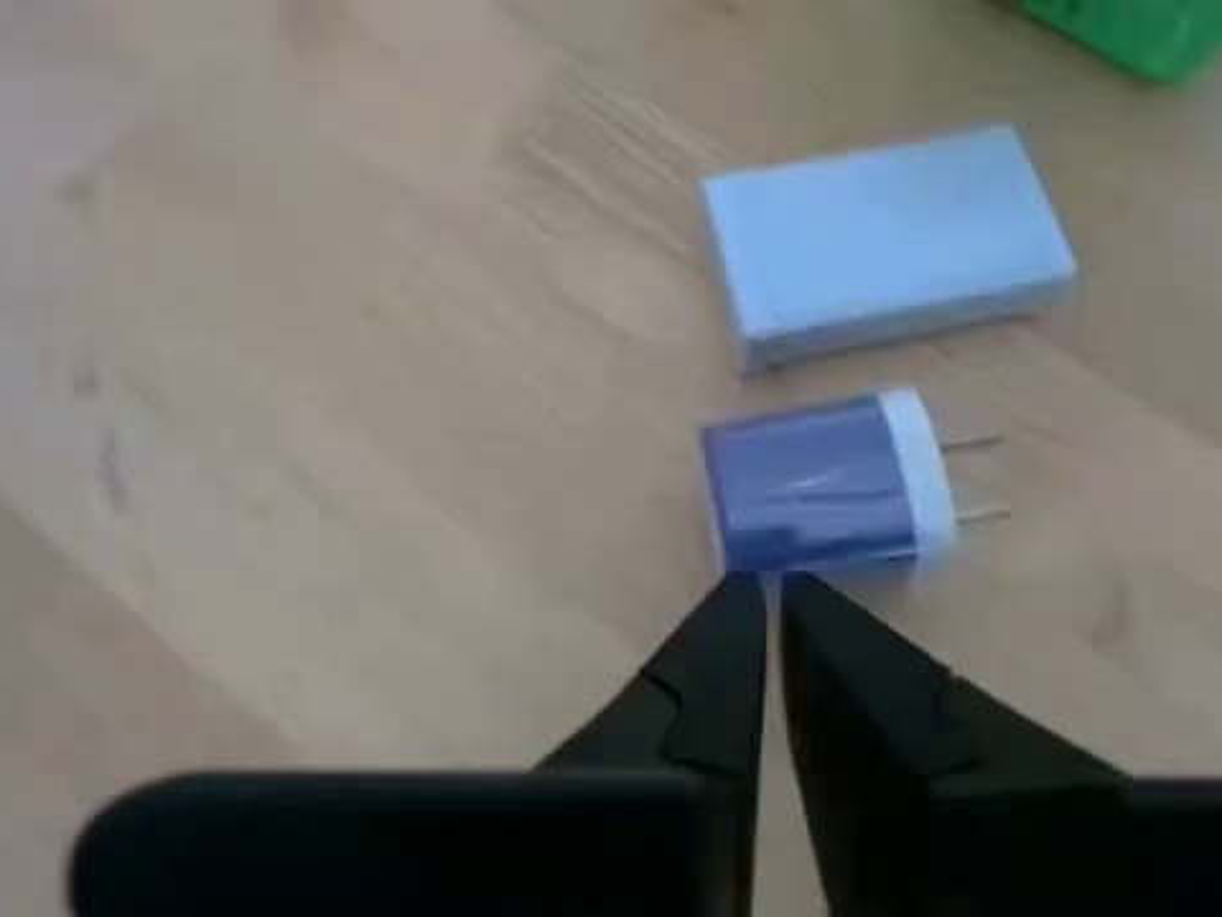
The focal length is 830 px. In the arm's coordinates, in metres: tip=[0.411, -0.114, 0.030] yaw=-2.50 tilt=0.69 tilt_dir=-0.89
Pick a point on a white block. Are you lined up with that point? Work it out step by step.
White block: at (892, 243)
Going straight down, the gripper lands at: (760, 636)
Gap right in the image ≈ 0.025 m
Gap up in the image ≈ 0.066 m
Image right, in the arm's axes = (cos(yaw), sin(yaw)) = (cos(-2.50), sin(-2.50)) = (-0.801, -0.598)
Image up, in the arm's axes = (-sin(yaw), cos(yaw)) = (0.598, -0.801)
Move = gap right * image right + gap up * image up = 0.025 * (-0.801, -0.598) + 0.066 * (0.598, -0.801) = (0.019, -0.068) m
Goal = tip + move = (0.411, -0.114) + (0.019, -0.068) = (0.430, -0.182) m
Distance to move = sqrt(0.019^2 + (-0.068)^2) = 0.071 m
Lined up (within 0.02 m)? 0.071 >= 0.02, so no
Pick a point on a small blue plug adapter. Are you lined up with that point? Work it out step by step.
Small blue plug adapter: at (831, 490)
Going straight down, the gripper lands at: (760, 636)
Gap right in the image ≈ 0.009 m
Gap up in the image ≈ 0.017 m
Image right, in the arm's axes = (cos(yaw), sin(yaw)) = (cos(-2.50), sin(-2.50)) = (-0.801, -0.598)
Image up, in the arm's axes = (-sin(yaw), cos(yaw)) = (0.598, -0.801)
Move = gap right * image right + gap up * image up = 0.009 * (-0.801, -0.598) + 0.017 * (0.598, -0.801) = (0.003, -0.019) m
Goal = tip + move = (0.411, -0.114) + (0.003, -0.019) = (0.414, -0.133) m
Distance to move = sqrt(0.003^2 + (-0.019)^2) = 0.019 m
Lined up (within 0.02 m)? 0.019 < 0.02, so yes
